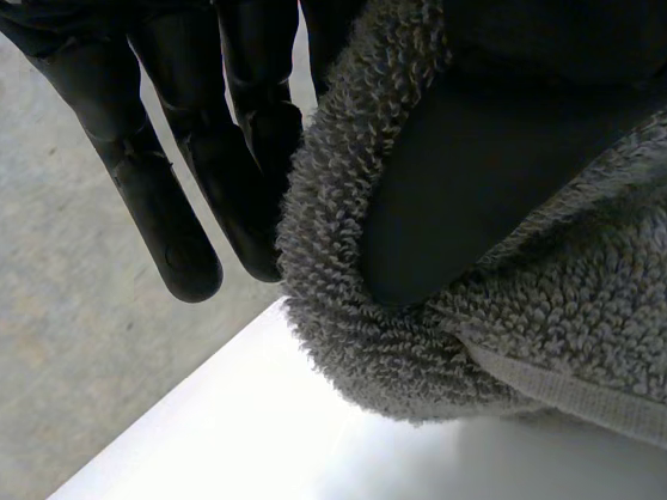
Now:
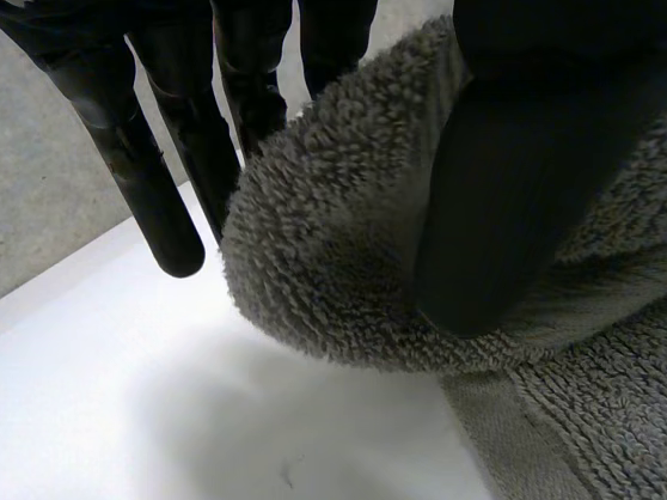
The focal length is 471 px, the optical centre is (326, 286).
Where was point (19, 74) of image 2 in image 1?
[192, 189]
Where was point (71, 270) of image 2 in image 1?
[240, 352]
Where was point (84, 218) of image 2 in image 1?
[248, 298]
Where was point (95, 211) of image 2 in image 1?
[256, 290]
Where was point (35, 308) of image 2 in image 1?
[214, 392]
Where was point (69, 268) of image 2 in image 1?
[239, 349]
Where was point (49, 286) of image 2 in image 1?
[224, 368]
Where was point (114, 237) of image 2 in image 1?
[273, 316]
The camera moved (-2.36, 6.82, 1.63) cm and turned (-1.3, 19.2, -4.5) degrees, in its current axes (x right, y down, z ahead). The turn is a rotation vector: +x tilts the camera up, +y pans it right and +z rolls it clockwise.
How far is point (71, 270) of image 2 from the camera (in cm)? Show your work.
Match in image 1: (240, 352)
Lens distortion: small
With the camera's turn undone = (240, 352) rotated by (1.3, -19.2, 4.5) degrees = (54, 334)
Parallax in y = 334 - 270 = 64 px
Pixels from centre = 334 - 286 = 48 px
Depth = (focal length * move down - pixels from centre * move ahead) / parallax = (471 * 6.82 - 48 * 1.63) / 64 = (3212.22 - 78.24) / 64 = 3133.98 / 64 = 49.0 cm
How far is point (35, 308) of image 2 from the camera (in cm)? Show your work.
Match in image 1: (214, 392)
Lens distortion: small
With the camera's turn undone = (214, 392) rotated by (1.3, -19.2, 4.5) degrees = (17, 379)
Parallax in y = 379 - 308 = 71 px
Pixels from centre = 379 - 286 = 93 px
Depth = (focal length * move down - pixels from centre * move ahead) / parallax = (471 * 6.82 - 93 * 1.63) / 71 = (3212.22 - 151.59) / 71 = 3060.63 / 71 = 43.1 cm
